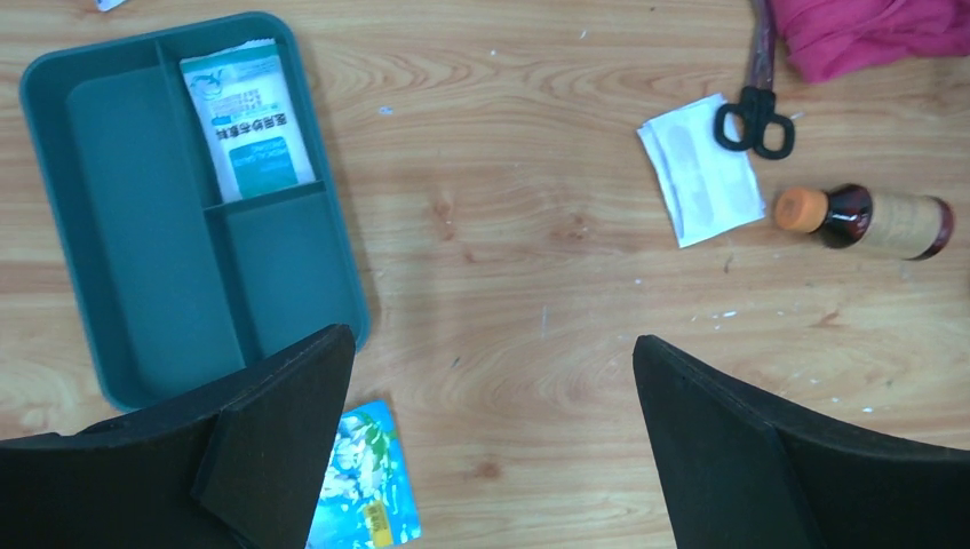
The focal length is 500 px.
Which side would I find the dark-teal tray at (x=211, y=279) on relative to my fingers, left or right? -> Left, that's it.
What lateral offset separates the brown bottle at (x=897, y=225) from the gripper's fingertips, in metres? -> About 0.255 metres to the right, I think.
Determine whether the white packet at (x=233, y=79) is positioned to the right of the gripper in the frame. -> no
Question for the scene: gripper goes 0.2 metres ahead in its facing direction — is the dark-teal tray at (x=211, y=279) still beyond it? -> no
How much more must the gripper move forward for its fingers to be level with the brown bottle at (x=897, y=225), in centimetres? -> About 14.9 centimetres, forward only.
